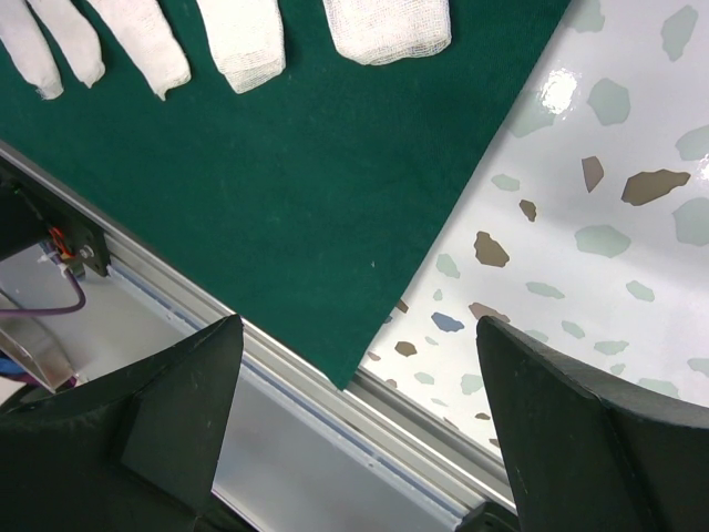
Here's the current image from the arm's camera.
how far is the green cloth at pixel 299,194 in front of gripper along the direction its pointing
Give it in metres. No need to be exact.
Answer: 0.11 m
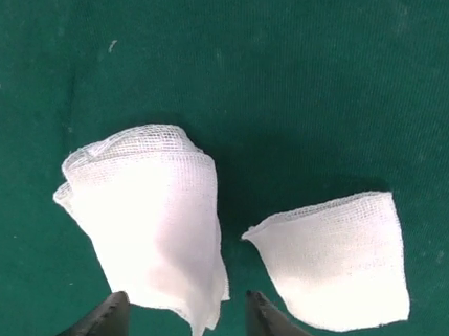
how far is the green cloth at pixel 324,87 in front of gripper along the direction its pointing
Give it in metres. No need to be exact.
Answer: 0.02 m
